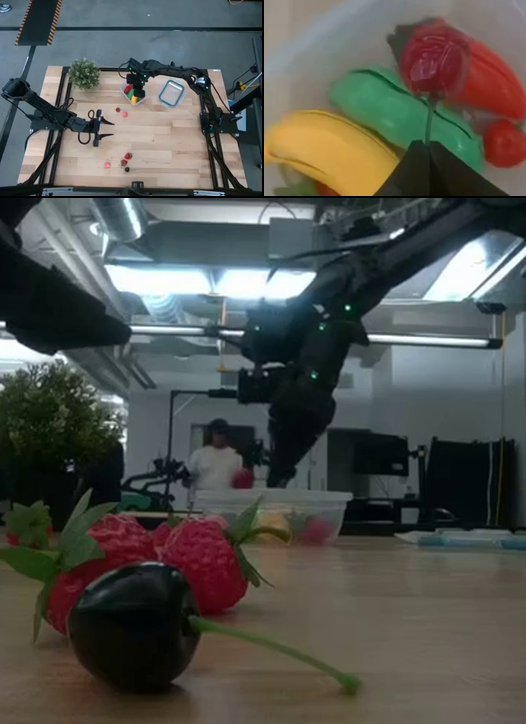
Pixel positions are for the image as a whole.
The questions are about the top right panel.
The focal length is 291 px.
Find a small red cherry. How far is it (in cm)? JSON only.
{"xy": [506, 144], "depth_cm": 14.4}
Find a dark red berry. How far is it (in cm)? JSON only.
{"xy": [435, 60], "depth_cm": 12.8}
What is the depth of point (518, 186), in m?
0.168
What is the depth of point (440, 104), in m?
0.142
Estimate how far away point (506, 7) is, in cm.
16.5
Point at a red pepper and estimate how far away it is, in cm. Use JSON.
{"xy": [492, 80], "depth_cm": 13.8}
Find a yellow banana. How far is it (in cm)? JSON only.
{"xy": [330, 152], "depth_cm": 13.3}
